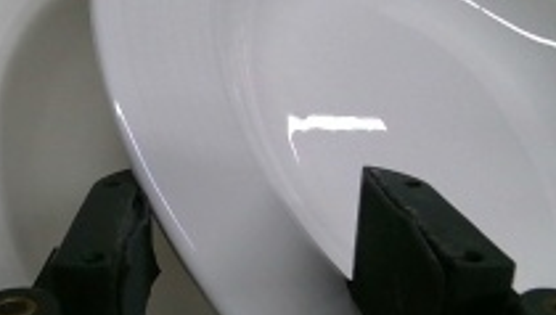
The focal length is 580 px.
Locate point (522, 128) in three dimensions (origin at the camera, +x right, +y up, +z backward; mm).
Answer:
(81, 9, -205)

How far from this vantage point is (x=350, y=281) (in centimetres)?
9.8

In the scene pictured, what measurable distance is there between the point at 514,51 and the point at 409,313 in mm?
156

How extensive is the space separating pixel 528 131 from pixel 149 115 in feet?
0.503

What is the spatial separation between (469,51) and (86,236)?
0.169 m

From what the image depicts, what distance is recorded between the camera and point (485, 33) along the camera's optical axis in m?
0.211

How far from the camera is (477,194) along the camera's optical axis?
0.594 feet

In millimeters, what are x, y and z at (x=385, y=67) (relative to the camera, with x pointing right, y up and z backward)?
(33, 28, -189)

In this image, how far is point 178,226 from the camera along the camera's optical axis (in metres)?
0.086

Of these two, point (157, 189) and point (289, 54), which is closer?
point (157, 189)

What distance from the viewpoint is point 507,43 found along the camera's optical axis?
0.697 ft

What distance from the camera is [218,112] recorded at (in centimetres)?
10.1

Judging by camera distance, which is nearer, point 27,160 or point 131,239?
point 131,239

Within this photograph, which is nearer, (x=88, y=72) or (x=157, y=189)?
(x=157, y=189)

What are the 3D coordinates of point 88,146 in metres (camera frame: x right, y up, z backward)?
(-0.047, 0.003, -0.138)

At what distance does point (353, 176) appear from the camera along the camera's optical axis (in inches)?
6.37

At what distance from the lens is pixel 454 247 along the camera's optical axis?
0.253 feet

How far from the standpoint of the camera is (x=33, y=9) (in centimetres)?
13.6

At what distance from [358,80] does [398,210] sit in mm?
99

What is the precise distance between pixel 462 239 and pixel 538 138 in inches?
5.57

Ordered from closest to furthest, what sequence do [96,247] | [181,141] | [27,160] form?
[96,247] < [181,141] < [27,160]

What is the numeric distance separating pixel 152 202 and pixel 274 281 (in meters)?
0.023

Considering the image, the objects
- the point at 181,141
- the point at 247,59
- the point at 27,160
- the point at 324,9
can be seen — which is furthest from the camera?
the point at 324,9
